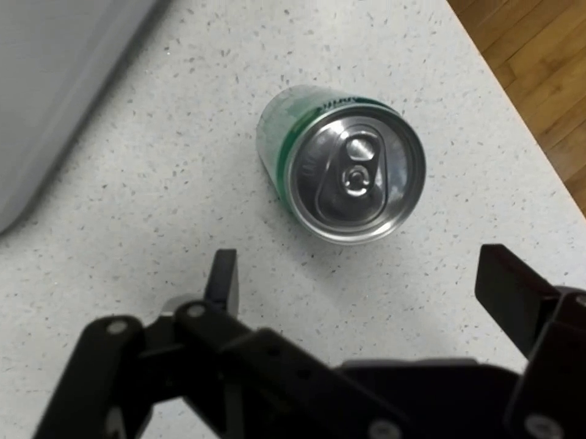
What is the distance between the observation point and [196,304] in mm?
117

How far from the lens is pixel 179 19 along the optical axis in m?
0.228

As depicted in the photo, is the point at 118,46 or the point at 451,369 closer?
the point at 451,369

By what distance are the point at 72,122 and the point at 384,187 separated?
0.161m

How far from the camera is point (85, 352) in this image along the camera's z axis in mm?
97

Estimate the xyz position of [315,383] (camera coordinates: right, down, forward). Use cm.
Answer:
(0.4, 3.1, 8.3)

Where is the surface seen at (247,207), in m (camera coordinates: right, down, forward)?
(-0.027, -0.007, 0.266)

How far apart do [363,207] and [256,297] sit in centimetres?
13.2

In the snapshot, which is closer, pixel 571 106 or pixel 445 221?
pixel 445 221

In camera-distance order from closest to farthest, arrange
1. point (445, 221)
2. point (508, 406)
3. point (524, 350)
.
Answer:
point (508, 406)
point (524, 350)
point (445, 221)

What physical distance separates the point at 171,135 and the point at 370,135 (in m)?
0.124

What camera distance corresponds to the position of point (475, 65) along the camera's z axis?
0.261 metres

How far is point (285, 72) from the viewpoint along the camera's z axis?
24.5cm

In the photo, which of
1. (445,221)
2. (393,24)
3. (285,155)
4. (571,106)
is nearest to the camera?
(285,155)

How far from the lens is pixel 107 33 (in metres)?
0.220

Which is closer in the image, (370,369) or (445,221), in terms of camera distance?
(370,369)

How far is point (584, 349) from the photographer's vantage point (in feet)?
0.313

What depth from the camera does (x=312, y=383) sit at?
84mm

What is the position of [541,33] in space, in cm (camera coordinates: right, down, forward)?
(56.7, -42.8, 105.5)

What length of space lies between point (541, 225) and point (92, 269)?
0.287 meters

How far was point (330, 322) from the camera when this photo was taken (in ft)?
0.989

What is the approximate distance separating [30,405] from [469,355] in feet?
0.986

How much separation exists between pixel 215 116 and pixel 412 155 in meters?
0.118
